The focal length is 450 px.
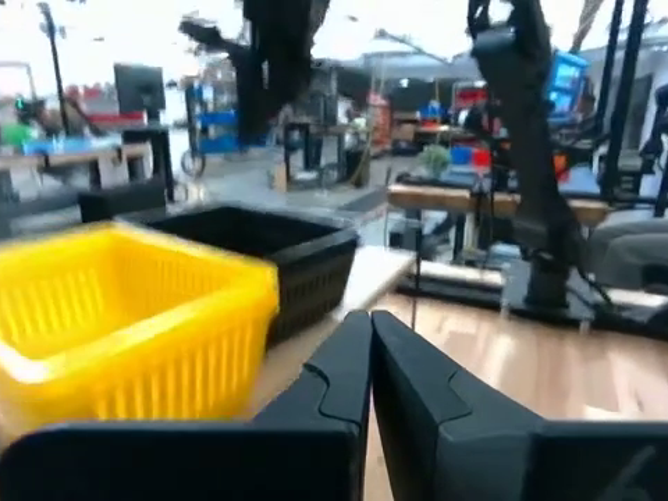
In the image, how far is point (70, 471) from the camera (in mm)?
34

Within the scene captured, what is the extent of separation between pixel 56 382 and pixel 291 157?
237.50 inches

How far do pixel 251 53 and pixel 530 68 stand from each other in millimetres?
326

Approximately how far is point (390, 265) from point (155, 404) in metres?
0.319

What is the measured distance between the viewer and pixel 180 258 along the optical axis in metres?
0.269

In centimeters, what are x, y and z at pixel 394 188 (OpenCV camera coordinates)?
(24.7, -25.2, 184.0)

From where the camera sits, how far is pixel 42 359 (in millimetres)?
262

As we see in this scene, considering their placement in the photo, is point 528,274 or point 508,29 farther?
point 528,274

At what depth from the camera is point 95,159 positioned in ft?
11.862

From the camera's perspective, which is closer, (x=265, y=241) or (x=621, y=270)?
(x=265, y=241)

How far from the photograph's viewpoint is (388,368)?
0.080 m

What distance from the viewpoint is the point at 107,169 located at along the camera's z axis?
3804 millimetres

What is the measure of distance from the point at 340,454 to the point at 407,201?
179.5 centimetres

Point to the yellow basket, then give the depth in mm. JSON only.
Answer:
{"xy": [96, 320], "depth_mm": 291}

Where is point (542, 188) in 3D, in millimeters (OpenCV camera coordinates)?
(284, -84, 612)

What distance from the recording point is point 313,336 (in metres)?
0.309

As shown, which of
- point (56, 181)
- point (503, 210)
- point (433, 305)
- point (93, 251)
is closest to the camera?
point (93, 251)

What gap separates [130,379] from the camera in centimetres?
16.1
